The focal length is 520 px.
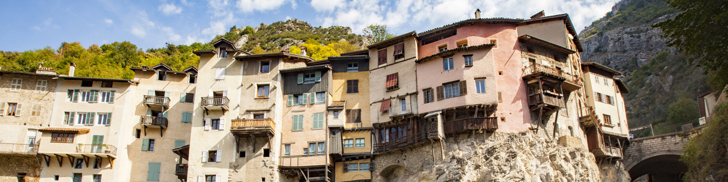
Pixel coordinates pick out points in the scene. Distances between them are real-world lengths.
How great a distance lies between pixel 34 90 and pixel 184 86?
12.6m

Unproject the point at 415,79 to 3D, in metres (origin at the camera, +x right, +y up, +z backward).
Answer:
(4.05, 0.91, -41.41)

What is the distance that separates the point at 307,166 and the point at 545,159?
17693mm

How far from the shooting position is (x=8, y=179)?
42625 millimetres

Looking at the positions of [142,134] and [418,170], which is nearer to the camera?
[418,170]

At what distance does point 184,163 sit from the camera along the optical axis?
43.4 meters

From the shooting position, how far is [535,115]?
3891cm

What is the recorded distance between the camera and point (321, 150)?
136 feet

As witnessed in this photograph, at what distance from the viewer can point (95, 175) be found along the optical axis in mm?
43281

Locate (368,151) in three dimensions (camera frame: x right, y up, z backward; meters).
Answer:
(0.39, -4.78, -41.47)

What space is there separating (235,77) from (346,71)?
9.51 m

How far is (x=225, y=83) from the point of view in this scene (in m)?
44.5

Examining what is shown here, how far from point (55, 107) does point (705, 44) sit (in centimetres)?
4759

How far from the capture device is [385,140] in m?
41.2

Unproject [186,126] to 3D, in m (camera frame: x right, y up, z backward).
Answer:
(-15.64, -3.16, -46.06)

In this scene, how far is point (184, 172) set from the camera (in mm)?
42125

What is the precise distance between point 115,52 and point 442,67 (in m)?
55.3

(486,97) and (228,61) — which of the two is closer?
(486,97)

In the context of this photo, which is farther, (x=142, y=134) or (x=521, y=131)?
(x=142, y=134)

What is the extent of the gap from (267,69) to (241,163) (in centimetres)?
865

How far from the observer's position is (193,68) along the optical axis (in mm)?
47594
